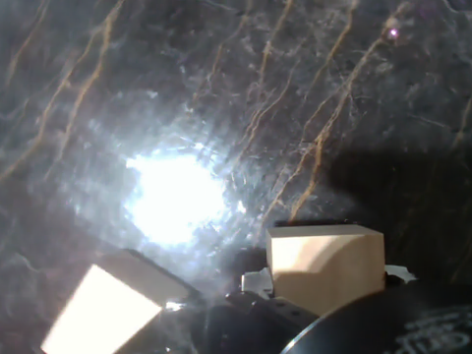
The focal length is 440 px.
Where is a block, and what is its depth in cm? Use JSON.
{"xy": [324, 259], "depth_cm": 18.2}
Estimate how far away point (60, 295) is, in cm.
27.1
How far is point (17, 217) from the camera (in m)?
0.27
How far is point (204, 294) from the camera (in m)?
0.27
